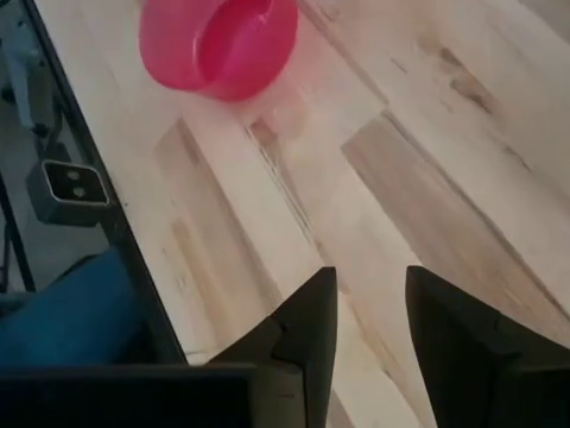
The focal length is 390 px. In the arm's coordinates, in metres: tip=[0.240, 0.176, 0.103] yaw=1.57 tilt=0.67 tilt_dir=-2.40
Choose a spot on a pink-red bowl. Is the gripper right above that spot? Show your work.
Pink-red bowl: pixel (219, 44)
Spot straight below the gripper: (461, 273)
Offset right in the image: about -0.175 m
Offset up in the image: about 0.175 m
Image right, in the arm's axes = (cos(yaw), sin(yaw)) = (cos(1.57), sin(1.57)) = (0.001, 1.000)
Image up, in the arm's axes = (-sin(yaw), cos(yaw)) = (-1.000, 0.001)
Move = offset right * image right + offset up * image up = -0.175 * (0.001, 1.000) + 0.175 * (-1.000, 0.001) = (-0.175, -0.175) m
New position = tip + move = (0.240, 0.176) + (-0.175, -0.175) = (0.065, 0.001) m
Distance to move = sqrt((-0.175)^2 + (-0.175)^2) = 0.247 m
Lined up (within 0.02 m)? 0.247 >= 0.02, so no
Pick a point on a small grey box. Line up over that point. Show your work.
Small grey box: pixel (69, 189)
Spot straight below the gripper: (461, 273)
Offset right in the image: about -0.287 m
Offset up in the image: about 0.063 m
Image right, in the arm's axes = (cos(yaw), sin(yaw)) = (cos(1.57), sin(1.57)) = (0.001, 1.000)
Image up, in the arm's axes = (-sin(yaw), cos(yaw)) = (-1.000, 0.001)
Move = offset right * image right + offset up * image up = -0.287 * (0.001, 1.000) + 0.063 * (-1.000, 0.001) = (-0.063, -0.287) m
New position = tip + move = (0.240, 0.176) + (-0.063, -0.287) = (0.177, -0.111) m
Distance to move = sqrt((-0.063)^2 + (-0.287)^2) = 0.294 m
Lined up before the move (within 0.02 m)? 0.294 >= 0.02, so no
